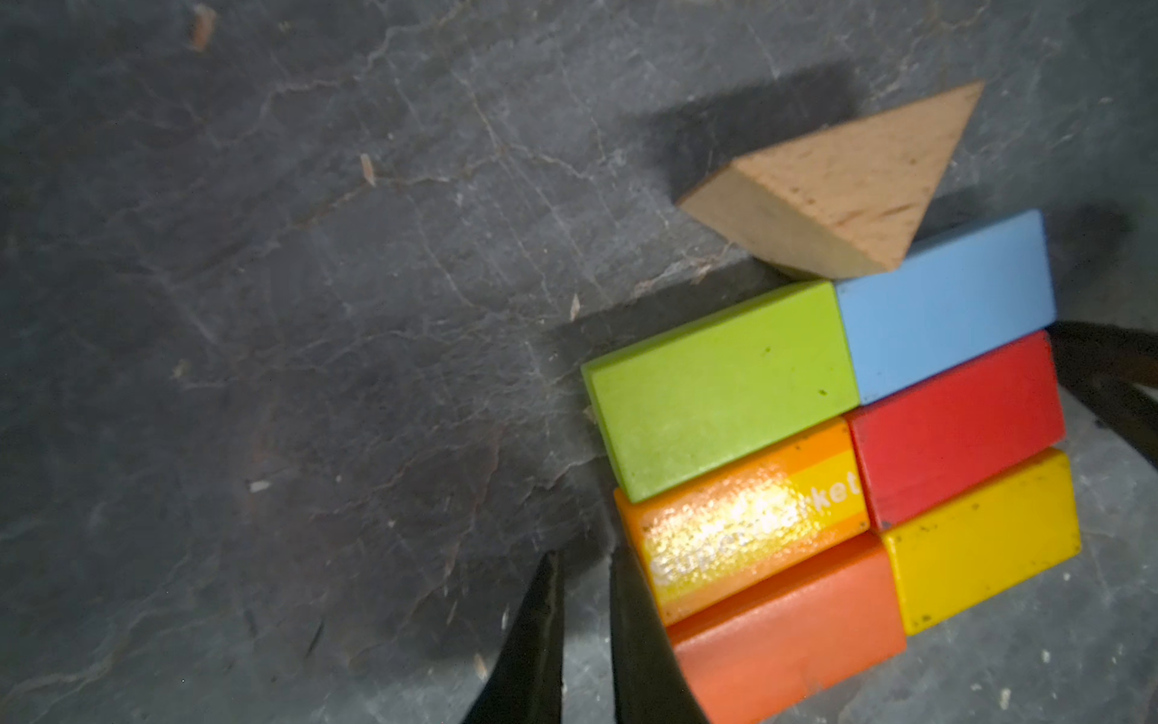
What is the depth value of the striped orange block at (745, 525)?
0.096 metres
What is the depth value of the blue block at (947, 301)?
0.100 metres
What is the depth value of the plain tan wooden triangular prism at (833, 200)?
0.079 metres
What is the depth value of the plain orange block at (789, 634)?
0.099 metres
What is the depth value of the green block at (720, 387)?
0.092 metres
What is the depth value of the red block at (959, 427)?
0.103 metres
